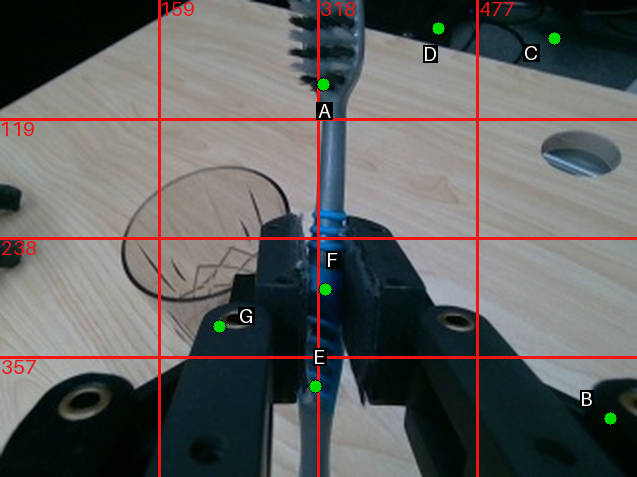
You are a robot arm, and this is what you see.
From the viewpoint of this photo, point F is 9.7 centimetres away.
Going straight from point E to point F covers 2.2 centimetres.
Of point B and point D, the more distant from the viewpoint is point D.
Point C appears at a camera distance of 160.7 centimetres.
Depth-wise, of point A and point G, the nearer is point G.
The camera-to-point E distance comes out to 9.8 centimetres.
